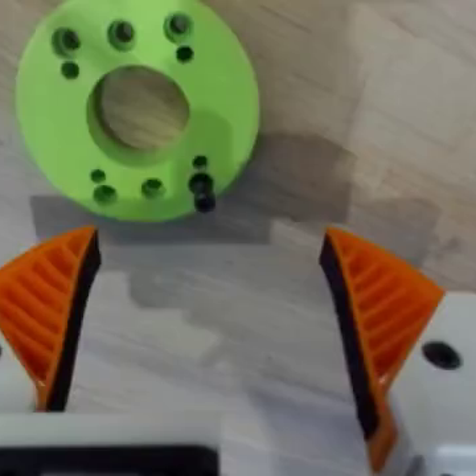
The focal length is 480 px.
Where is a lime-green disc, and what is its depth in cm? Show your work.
Location: (98, 37)
Opposite edges: (17, 111), (258, 111)
Size in the image = 258 − 17 = 241 px
Real size ≈ 8.8 cm
Distance = focal length × real size / size in the image = 480 × 8.8 / 241 = 17.5 cm
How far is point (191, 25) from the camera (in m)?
0.164
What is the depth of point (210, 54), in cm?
16.9
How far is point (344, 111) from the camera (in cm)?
19.9
